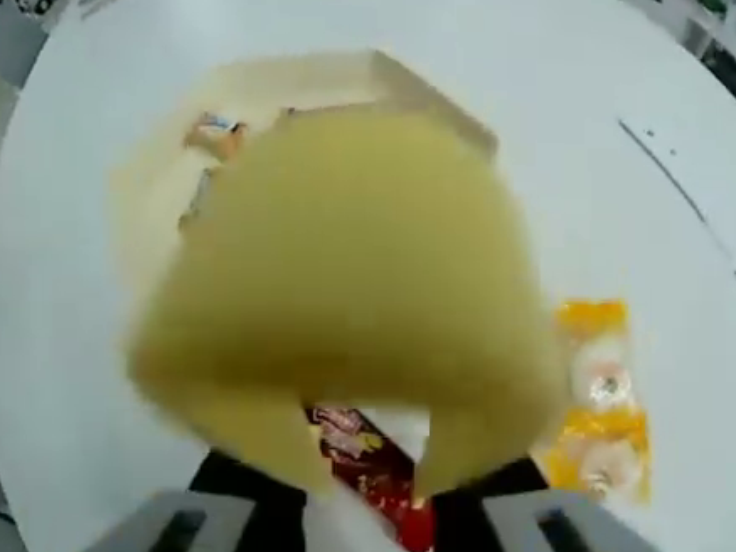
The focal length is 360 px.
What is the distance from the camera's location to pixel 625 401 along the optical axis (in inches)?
5.11

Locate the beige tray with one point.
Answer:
(401, 76)

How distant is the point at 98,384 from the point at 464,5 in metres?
0.49

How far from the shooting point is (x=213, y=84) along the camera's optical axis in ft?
0.65

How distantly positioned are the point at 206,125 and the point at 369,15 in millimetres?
226

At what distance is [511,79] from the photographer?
0.25 metres

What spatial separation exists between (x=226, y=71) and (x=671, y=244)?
34.2cm

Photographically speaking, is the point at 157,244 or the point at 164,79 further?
the point at 164,79

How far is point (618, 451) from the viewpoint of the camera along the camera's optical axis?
0.399ft

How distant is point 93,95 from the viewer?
243 millimetres

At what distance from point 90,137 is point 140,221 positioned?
0.14 meters

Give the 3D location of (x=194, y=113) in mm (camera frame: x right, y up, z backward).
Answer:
(-114, 105, -194)

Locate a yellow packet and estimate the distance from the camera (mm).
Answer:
(598, 408), 131 mm

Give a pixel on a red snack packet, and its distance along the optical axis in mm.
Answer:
(376, 470), 130 mm

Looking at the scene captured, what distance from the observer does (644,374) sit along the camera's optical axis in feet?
0.50

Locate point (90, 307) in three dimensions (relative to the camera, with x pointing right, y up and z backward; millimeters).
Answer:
(-161, -21, -159)

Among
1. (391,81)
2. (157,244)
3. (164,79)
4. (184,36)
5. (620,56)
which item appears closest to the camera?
(157,244)

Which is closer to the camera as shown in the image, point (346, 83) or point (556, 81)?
point (346, 83)

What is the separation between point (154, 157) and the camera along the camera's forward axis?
182 mm

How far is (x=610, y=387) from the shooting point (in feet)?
0.43
